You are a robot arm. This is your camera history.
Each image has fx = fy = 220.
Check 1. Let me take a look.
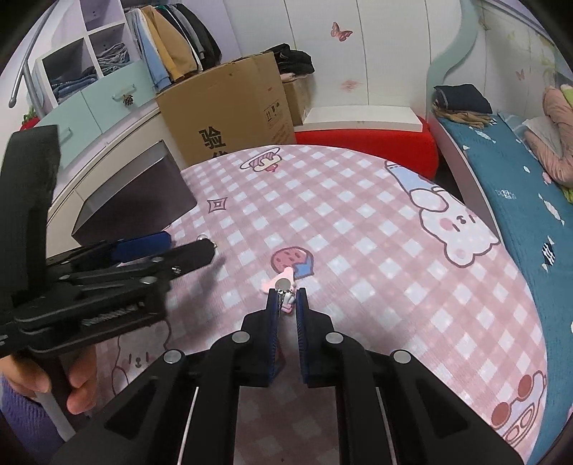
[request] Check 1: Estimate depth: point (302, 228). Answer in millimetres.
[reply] Maybe 172 millimeters.
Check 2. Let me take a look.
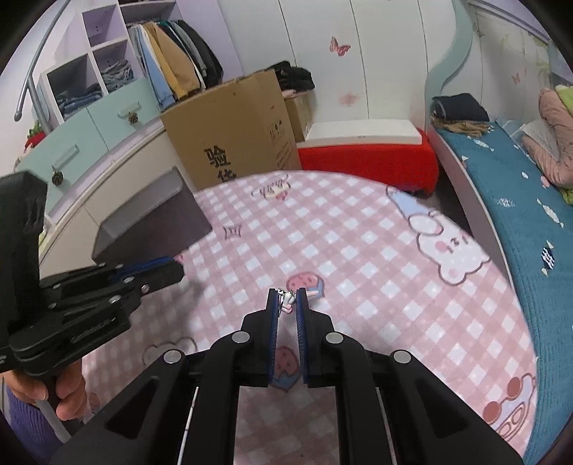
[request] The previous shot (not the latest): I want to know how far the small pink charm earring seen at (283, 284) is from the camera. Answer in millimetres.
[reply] Its depth is about 137 millimeters.
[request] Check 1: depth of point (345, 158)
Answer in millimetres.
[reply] The depth is 220 millimeters.
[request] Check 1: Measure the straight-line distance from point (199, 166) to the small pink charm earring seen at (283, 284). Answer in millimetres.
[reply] The distance is about 243 millimeters.
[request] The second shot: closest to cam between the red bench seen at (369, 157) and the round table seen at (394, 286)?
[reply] The round table is the nearer one.
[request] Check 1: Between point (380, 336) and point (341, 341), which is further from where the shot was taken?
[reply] Point (380, 336) lies farther out.
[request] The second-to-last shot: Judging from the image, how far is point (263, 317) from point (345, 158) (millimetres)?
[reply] Roughly 188 millimeters in a straight line.
